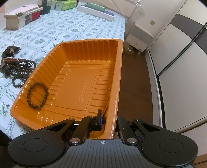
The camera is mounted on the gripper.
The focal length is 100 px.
the spot at pixel (147,18)-the orange plastic tray at pixel (82,51) closer to camera - The orange plastic tray at pixel (82,51)
3D dist the brown floor at pixel (134,80) to the spot at pixel (49,46) - 1.16m
closer to camera (the brown floor at pixel (134,80) vs the spot at pixel (126,43)) - The brown floor at pixel (134,80)
the spot at pixel (137,33) depth - 1.41m
closer one (the spot at pixel (49,46), the spot at pixel (158,40)) - The spot at pixel (49,46)
distance camera to the spot at pixel (162,119) - 0.92m
